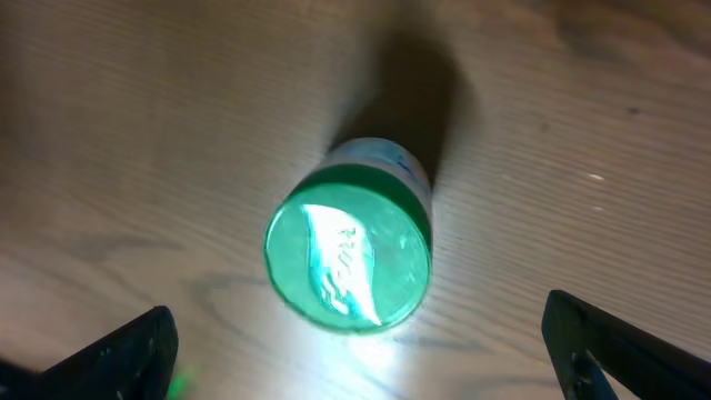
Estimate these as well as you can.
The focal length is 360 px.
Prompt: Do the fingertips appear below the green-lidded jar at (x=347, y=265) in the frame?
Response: yes

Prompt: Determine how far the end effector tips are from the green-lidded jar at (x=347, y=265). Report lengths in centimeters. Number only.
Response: 4.1

